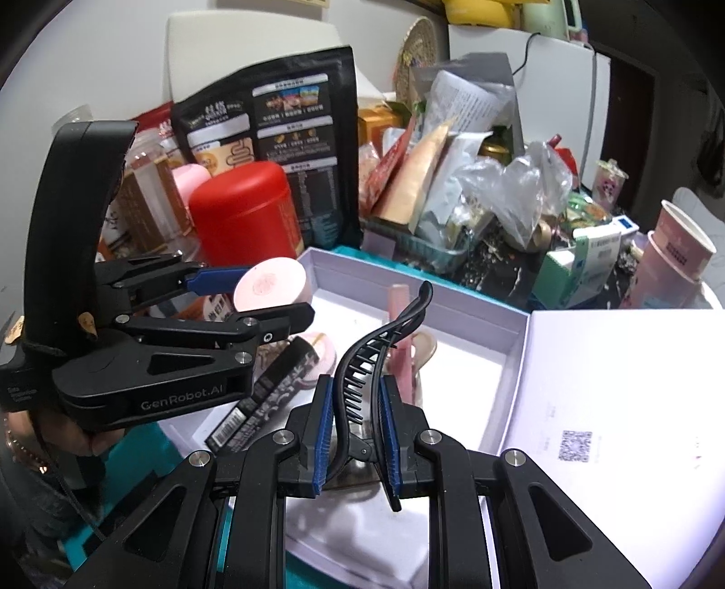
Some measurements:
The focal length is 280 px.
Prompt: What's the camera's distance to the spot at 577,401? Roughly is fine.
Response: about 5 inches

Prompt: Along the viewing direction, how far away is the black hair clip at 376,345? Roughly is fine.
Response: about 5 inches

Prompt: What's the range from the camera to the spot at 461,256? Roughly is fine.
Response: about 12 inches

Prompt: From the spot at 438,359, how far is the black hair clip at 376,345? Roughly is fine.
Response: about 5 inches

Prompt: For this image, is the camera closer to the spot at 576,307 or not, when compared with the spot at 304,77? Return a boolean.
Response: false

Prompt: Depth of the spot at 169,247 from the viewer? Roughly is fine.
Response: about 8 inches

